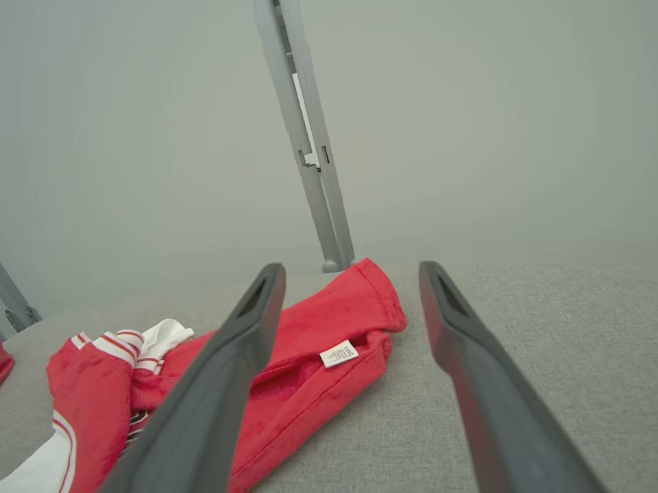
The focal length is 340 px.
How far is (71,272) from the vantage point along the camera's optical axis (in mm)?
982

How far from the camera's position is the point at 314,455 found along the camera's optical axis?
0.236 metres

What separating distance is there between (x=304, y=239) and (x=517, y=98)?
51.4cm

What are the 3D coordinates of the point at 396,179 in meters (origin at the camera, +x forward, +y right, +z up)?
(0.694, 0.142, 0.139)

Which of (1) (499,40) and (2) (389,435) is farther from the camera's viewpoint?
(1) (499,40)

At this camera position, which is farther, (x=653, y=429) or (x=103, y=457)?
(x=103, y=457)

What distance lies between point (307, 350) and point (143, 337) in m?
0.199

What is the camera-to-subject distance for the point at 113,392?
0.966ft

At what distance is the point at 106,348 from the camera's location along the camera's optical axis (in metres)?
0.327

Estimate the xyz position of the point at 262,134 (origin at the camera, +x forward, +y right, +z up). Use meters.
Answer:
(0.717, -0.138, 0.235)

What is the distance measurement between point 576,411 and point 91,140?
98.4 centimetres

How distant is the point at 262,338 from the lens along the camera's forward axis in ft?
0.291

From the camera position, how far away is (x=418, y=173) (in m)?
0.680

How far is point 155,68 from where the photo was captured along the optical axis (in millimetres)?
698

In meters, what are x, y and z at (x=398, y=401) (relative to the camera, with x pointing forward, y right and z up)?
(0.259, 0.054, -0.119)

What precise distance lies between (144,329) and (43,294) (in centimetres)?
85.8

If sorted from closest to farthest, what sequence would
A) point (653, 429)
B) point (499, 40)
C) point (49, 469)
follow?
point (653, 429), point (49, 469), point (499, 40)

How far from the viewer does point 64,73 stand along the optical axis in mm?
735

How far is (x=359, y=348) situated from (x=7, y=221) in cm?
114.2

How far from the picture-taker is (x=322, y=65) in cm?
63.0

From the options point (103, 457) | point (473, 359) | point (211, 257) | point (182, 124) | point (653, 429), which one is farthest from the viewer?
point (211, 257)

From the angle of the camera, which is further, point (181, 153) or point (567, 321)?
point (181, 153)

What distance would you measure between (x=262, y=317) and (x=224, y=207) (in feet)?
2.487
